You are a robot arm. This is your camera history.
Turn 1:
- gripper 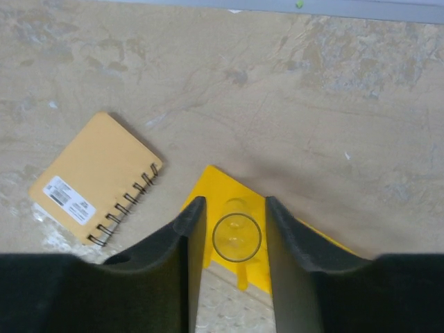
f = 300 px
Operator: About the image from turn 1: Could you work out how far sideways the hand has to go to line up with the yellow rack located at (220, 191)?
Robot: 1.1 cm left, more or less.
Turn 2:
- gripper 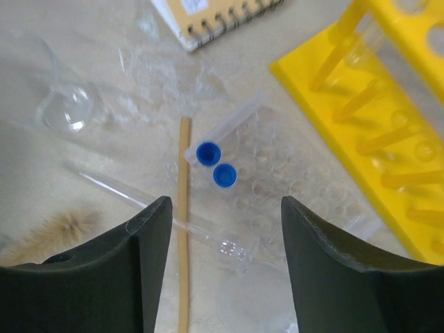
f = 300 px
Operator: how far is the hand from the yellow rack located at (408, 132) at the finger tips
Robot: roughly 11.8 cm
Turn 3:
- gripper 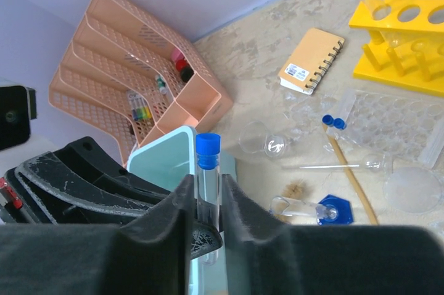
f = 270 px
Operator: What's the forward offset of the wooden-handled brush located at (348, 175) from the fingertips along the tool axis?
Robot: 13.9 cm forward.
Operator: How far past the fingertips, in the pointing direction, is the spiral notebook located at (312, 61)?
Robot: That'd be 34.0 cm.
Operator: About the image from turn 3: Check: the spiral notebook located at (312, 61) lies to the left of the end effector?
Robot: no
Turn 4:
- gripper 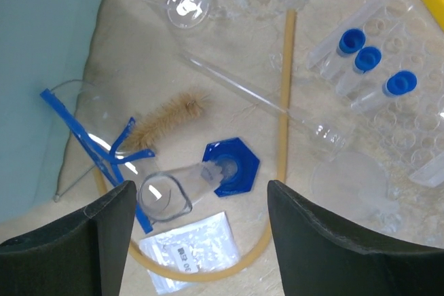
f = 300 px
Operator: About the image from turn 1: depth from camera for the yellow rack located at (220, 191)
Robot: 20.5 cm or so.
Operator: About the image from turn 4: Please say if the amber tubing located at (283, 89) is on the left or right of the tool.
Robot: Looks like right.
